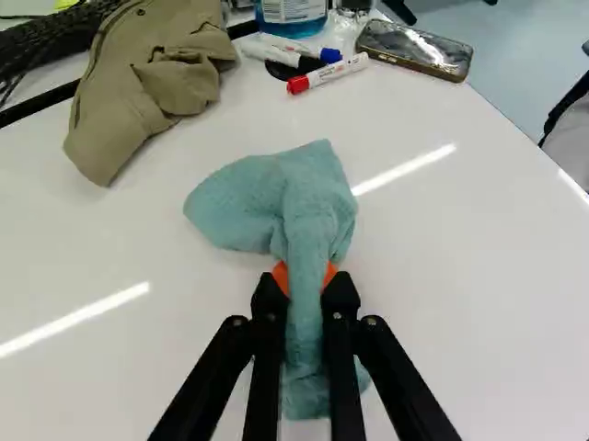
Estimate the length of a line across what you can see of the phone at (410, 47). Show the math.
Actual size ≈ 16.1 cm
Endpoints: (361, 33), (470, 65)
Size in pixels = √((470 - 361)² + (65 - 33)²) = 114 px
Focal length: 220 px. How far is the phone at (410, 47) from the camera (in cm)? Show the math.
Distance = focal length × actual size / size in pixels = 220 × 16.1 / 114 = 31.1 cm
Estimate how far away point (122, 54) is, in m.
0.28
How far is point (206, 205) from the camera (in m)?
0.18
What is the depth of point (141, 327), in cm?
19.0
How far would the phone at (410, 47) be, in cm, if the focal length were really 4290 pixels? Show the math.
Distance = focal length × actual size / size in pixels = 4290 × 16.1 / 114 = 605.9 cm
